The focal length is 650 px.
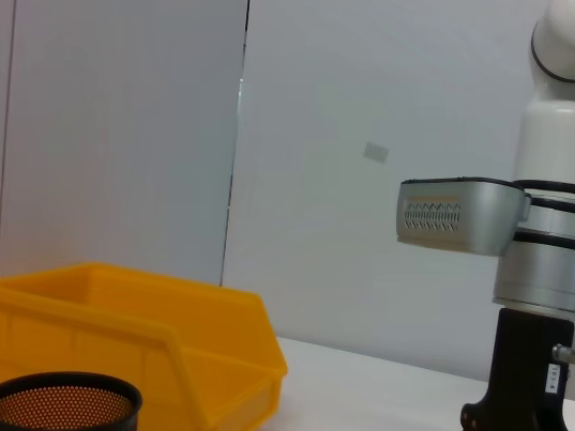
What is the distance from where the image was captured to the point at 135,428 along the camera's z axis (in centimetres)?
35.6

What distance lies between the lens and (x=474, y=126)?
798 millimetres

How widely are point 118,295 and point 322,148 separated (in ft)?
1.161

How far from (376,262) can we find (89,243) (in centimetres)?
37.5

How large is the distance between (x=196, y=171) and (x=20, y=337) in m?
0.352

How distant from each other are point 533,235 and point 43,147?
15.81 inches

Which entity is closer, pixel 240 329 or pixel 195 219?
pixel 240 329

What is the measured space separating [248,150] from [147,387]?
47.5cm

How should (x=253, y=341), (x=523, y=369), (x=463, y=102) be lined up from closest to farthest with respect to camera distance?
(x=523, y=369), (x=253, y=341), (x=463, y=102)

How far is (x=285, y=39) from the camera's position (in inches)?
33.98

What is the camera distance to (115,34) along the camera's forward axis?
632 millimetres

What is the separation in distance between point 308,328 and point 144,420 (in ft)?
1.420

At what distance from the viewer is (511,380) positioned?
43.3 centimetres

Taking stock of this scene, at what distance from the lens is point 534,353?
16.75 inches

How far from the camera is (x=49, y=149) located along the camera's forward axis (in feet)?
1.879

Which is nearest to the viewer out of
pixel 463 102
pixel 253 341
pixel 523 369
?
pixel 523 369

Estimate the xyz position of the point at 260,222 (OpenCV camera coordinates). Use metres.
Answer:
(-0.037, 0.010, 0.895)

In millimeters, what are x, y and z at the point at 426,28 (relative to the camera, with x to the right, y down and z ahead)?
(172, -233, 807)

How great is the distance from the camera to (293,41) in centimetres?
86.0

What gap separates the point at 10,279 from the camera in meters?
0.538

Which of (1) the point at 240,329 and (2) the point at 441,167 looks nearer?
(1) the point at 240,329

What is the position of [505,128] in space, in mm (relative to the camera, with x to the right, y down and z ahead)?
(264, -105, 787)

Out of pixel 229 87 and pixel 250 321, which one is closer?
pixel 250 321
